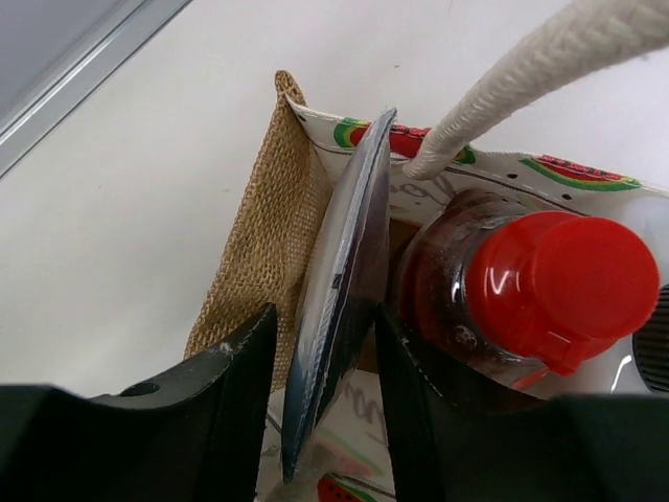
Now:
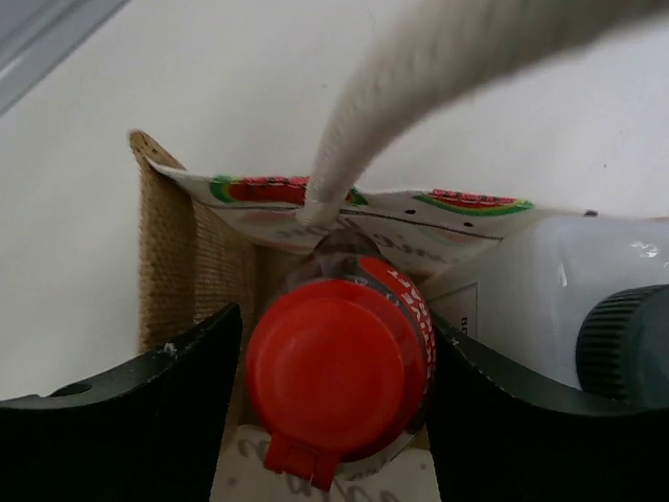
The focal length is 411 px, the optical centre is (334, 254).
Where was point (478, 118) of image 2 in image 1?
[557, 101]
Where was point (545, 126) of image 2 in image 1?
[630, 111]
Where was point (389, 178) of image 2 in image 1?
hidden
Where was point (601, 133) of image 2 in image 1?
out of view
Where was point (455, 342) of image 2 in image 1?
on the gripper
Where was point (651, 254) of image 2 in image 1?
out of view
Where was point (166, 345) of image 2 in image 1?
on the gripper
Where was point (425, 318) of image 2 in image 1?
on the gripper
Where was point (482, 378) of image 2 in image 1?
on the gripper
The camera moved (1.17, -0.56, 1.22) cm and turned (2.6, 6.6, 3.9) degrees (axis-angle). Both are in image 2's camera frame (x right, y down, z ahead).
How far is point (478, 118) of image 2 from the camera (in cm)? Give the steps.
Same point in image 1: (557, 101)
Lens distortion: small
With the camera's turn undone = (557, 101) rotated by (-2.6, -6.6, -3.9) degrees = (487, 117)
Parallax in x = 487 - 478 = 9 px, too small to triangulate
Depth ≈ 28.1 cm
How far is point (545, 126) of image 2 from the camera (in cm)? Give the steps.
Same point in image 1: (630, 111)
Lens distortion: small
With the camera's turn undone = (630, 111) rotated by (-2.6, -6.6, -3.9) degrees = (551, 124)
Parallax in x = 551 - 545 = 6 px, too small to triangulate
Depth ≈ 28.1 cm
